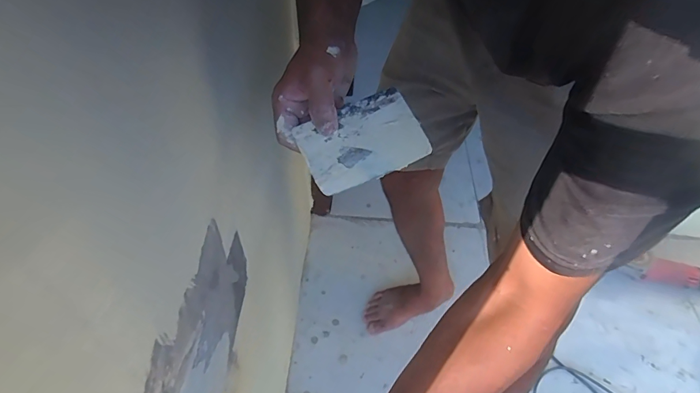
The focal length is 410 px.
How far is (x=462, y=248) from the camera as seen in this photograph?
117.0 cm

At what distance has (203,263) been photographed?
1.245ft

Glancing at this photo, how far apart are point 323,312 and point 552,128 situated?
2.353ft

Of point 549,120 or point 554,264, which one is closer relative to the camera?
point 554,264

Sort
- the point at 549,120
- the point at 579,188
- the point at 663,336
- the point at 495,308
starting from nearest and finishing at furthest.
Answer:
the point at 579,188
the point at 495,308
the point at 549,120
the point at 663,336

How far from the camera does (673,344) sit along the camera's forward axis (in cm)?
98.3

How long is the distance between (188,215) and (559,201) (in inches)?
11.17

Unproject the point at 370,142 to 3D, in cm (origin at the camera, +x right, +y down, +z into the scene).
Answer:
(2.0, -5.4, 40.4)

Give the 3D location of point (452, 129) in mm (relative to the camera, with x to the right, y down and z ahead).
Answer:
(160, -104, 636)

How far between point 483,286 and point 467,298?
0.020 metres

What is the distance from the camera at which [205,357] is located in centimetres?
39.4

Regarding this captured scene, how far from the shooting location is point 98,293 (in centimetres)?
22.0

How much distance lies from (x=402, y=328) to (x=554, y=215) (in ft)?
2.540

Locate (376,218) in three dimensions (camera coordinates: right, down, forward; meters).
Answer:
(0.079, 0.066, 1.202)

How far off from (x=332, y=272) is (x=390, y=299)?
177 mm

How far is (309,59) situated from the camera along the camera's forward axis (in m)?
0.385

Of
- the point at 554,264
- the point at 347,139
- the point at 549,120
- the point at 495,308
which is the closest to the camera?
the point at 554,264

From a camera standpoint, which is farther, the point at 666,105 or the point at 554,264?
the point at 554,264

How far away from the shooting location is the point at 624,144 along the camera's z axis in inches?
8.58

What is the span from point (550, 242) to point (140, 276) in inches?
10.94

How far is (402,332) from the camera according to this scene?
98.0 cm

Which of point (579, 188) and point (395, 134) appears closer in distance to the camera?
point (579, 188)

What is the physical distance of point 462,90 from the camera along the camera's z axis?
21.94 inches
